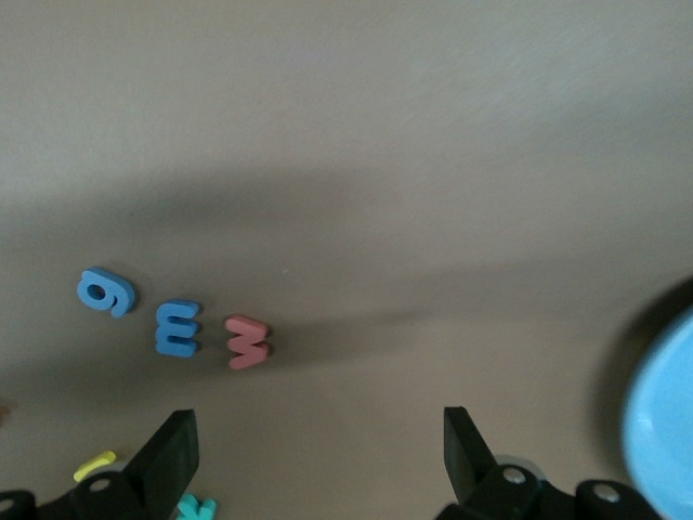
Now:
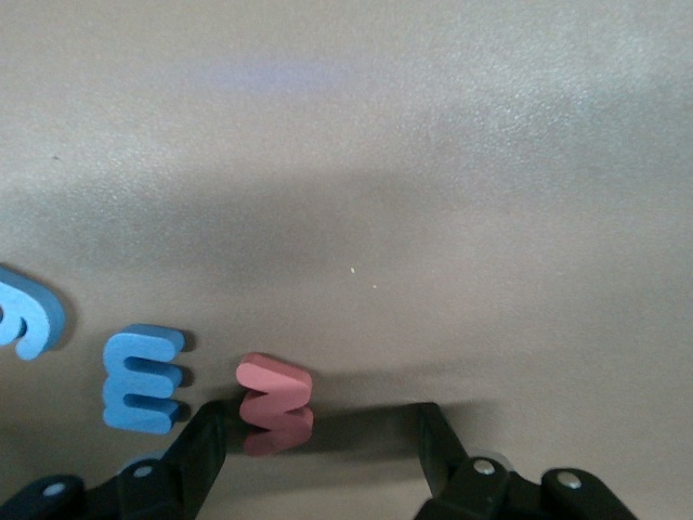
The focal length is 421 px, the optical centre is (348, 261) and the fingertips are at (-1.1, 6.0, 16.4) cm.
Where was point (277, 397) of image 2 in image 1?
[247, 336]
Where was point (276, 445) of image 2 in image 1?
[247, 362]
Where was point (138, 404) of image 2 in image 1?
[174, 341]
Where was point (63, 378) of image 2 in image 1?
[134, 327]
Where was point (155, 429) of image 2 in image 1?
[183, 354]
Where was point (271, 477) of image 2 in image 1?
[246, 373]
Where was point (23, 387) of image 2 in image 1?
[114, 332]
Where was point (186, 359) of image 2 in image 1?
[200, 317]
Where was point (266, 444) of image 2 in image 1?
[242, 362]
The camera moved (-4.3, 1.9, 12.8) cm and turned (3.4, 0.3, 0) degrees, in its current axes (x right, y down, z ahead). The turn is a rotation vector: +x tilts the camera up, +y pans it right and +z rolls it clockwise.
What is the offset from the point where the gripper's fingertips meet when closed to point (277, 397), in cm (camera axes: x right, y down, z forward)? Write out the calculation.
In image 1: (247, 336)
Lens distortion: small
Without the rotation = (247, 336) rotated by (-3.4, -0.3, 0) degrees = (243, 362)
Shift in y = 362 - 397 = -35 px
Pixels from centre = 362 - 261 = 101 px
Depth = (focal length * move down - pixels from centre * move ahead) / shift = (421 * 1.9 - 101 * 12.8) / (-35) = (799.9 - 1292.8) / (-35) = -492.9 / (-35) = 14.1 cm
Right of the camera = (x - centre x) * depth / focal length = (277 - 348) * 14.1 / 421 = -2.4 cm
Down from the camera = (y - centre y) * depth / focal length = (397 - 261) * 14.1 / 421 = 4.6 cm
From the fingertips = (right, down, depth) - fingertips = (-2.4, 4.6, 14.1) - (-1.1, 6.0, 16.4) = (-1.3, -1.4, -2.3) cm
Would closing now pinch that exact spot? maybe
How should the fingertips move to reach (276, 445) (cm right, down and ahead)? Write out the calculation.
In image 1: (247, 362)
Lens distortion: small
Without the rotation = (247, 362) rotated by (-3.4, -0.3, 0) degrees = (243, 389)
Shift in y = 389 - 445 = -56 px
Pixels from centre = 389 - 261 = 128 px
Depth = (focal length * move down - pixels from centre * move ahead) / shift = (421 * 1.9 - 128 * 12.8) / (-56) = (799.9 - 1638.4) / (-56) = -838.5 / (-56) = 15.0 cm
Right of the camera = (x - centre x) * depth / focal length = (276 - 348) * 15.0 / 421 = -2.6 cm
Down from the camera = (y - centre y) * depth / focal length = (445 - 261) * 15.0 / 421 = 6.6 cm
From the fingertips = (right, down, depth) - fingertips = (-2.6, 6.6, 15.0) - (-1.1, 6.0, 16.4) = (-1.5, 0.6, -1.4) cm
Would closing now pinch that exact spot? yes
